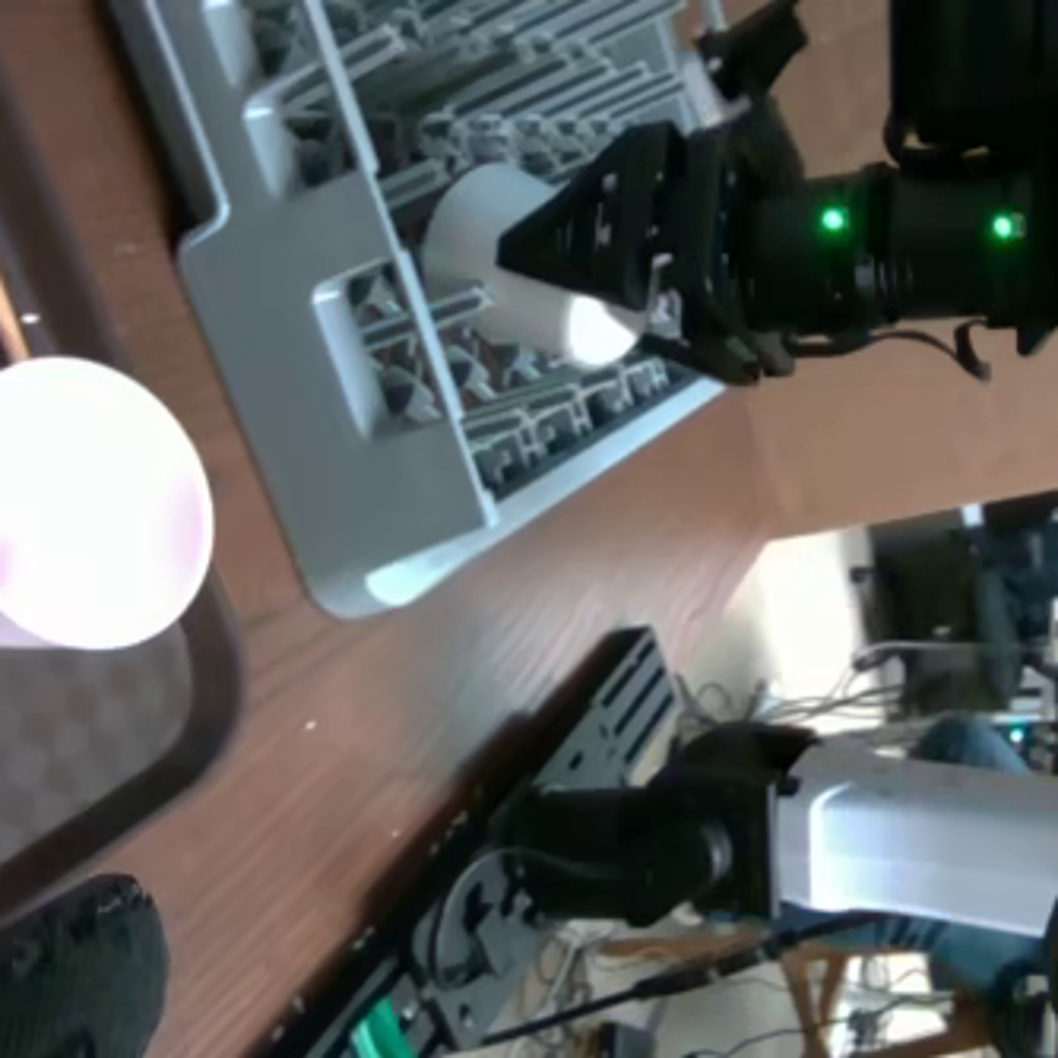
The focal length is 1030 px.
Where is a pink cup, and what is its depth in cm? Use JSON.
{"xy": [20, 527], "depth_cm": 25.8}
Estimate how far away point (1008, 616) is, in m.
3.533
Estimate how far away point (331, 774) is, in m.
0.438
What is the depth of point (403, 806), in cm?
47.5
